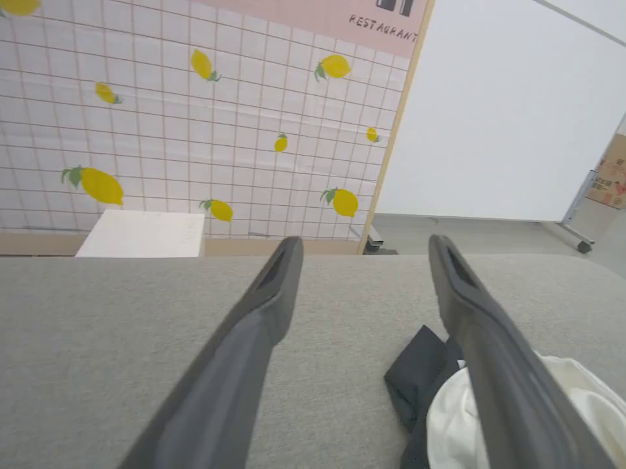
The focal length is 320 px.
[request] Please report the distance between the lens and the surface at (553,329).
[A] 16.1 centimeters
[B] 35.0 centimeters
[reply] [B]
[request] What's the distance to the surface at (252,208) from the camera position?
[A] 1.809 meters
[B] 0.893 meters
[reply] [B]
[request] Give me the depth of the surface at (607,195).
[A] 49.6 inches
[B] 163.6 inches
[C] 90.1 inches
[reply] [C]
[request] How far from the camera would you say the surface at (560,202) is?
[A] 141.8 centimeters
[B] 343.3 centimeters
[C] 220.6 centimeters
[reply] [A]
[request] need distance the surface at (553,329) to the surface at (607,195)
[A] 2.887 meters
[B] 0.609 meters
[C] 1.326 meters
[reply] [A]
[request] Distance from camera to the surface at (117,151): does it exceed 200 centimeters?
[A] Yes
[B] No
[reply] [B]
